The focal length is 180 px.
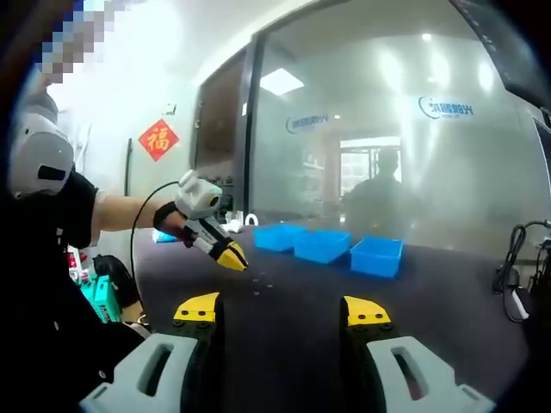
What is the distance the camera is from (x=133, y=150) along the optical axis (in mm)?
1219

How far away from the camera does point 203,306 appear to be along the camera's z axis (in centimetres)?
8.0

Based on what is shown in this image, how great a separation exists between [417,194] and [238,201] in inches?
37.49

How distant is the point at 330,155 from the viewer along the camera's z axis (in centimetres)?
74.3

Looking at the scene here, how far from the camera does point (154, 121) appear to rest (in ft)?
4.282

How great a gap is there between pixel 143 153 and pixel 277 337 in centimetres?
189.2

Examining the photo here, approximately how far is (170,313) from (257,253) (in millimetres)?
338

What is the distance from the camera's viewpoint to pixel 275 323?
0.710 ft

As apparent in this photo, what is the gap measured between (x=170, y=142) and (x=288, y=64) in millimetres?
1350

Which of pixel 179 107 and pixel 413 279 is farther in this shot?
pixel 179 107

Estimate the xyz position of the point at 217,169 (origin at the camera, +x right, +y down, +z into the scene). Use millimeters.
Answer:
(-628, -393, 1580)

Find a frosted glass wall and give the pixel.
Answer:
(387, 156)

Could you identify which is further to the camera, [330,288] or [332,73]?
[332,73]

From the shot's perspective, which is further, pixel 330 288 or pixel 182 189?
pixel 330 288

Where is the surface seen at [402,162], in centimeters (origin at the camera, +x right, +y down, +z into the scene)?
(42.9, -18.4, 55.2)

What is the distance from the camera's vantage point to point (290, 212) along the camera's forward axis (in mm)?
912

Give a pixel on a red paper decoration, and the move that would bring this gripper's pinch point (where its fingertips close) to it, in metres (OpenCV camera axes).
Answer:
(158, 138), offset (-1.258, -0.788, 1.247)

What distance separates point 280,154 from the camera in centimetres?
92.3

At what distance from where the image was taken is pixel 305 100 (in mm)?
790
